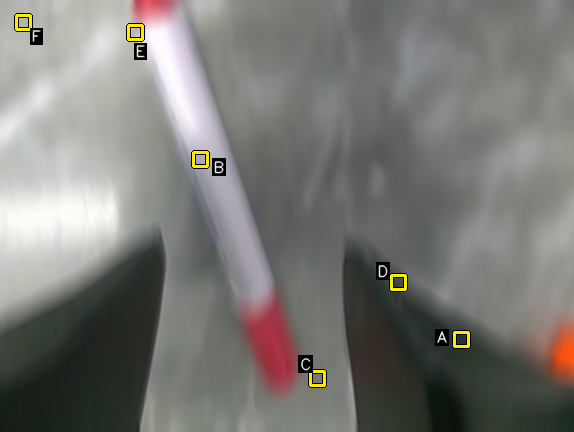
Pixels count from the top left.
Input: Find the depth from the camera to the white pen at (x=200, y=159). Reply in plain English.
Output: Close to 6in.
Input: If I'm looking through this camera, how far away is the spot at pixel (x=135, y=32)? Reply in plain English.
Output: About 6in.
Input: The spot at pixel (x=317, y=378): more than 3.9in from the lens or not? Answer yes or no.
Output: yes
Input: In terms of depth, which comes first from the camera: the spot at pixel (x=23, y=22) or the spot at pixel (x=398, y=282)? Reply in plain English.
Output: The spot at pixel (x=398, y=282).
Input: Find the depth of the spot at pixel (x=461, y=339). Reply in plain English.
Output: It's 3in away.
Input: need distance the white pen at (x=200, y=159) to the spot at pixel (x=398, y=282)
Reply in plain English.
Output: roughly 3in
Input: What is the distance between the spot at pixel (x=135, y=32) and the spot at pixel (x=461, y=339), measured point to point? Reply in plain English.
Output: The distance is about 5in.
